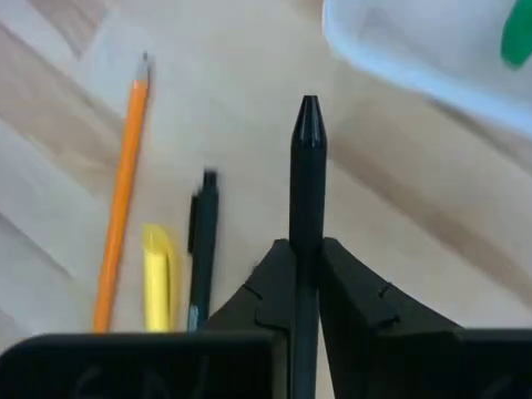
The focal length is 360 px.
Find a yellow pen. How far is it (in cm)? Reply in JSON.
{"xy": [156, 282], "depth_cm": 17.5}
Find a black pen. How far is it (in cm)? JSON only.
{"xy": [308, 166], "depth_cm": 9.9}
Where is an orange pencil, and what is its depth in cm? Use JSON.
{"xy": [126, 188], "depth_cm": 18.2}
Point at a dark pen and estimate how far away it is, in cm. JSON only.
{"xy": [204, 237], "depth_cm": 17.0}
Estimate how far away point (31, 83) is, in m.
0.192
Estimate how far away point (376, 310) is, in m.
0.065
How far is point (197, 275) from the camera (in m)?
0.172
